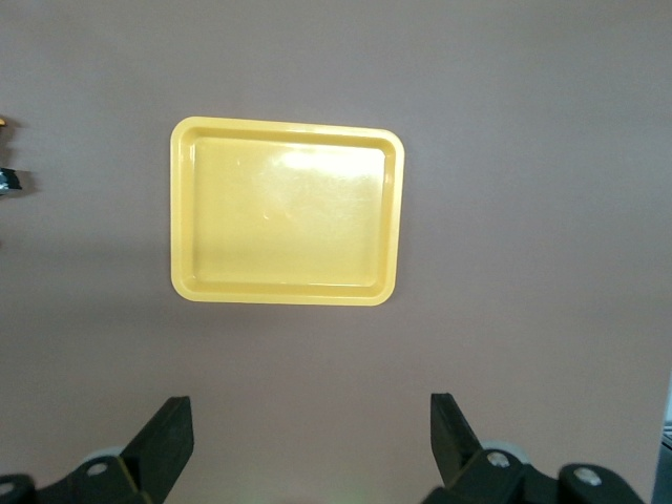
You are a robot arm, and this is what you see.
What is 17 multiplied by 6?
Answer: 102
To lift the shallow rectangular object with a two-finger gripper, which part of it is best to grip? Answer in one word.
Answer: Rim
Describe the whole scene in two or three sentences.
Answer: A shiny yellow rectangular tray with rounded corners lies empty on a plain greyish surface. Two black gripper fingers reach in from the bottom of the view. Small parts of other dark and yellowish items peek in at the left edge.
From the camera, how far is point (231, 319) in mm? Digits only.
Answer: 637
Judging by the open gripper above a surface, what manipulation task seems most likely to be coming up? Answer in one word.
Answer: Grasping
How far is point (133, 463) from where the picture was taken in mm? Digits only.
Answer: 113
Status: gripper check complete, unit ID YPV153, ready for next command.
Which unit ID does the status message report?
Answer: YPV153
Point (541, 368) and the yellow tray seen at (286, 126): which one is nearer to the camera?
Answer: yellow tray seen at (286, 126)
